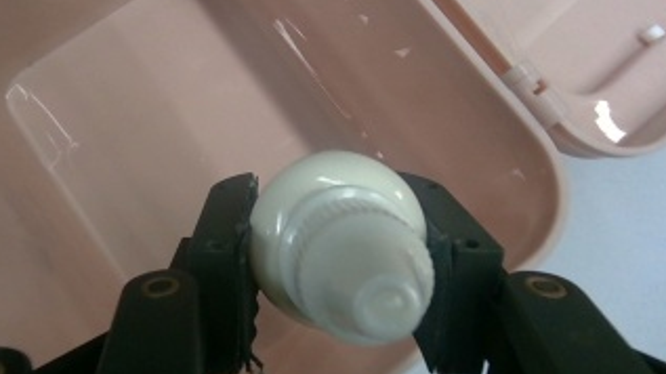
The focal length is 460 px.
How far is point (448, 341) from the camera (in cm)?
7.9
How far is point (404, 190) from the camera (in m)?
0.089
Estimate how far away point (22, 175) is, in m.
0.219
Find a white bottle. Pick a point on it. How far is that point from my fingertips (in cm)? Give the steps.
Where the fingertips would meet: at (321, 211), depth ~ 11.2 cm
White bottle: at (333, 244), depth ~ 7.3 cm
Ahead = object depth - fingertip depth = 7.3 - 11.2 = -3.9 cm
Right of the fingertips ~ -0.1 cm
Down from the fingertips ~ 0.3 cm
Straight-line distance = sqrt(ahead**2 + right**2 + down**2) = sqrt((-3.9)**2 + (-0.1)**2 + 0.3**2) = 3.9 cm
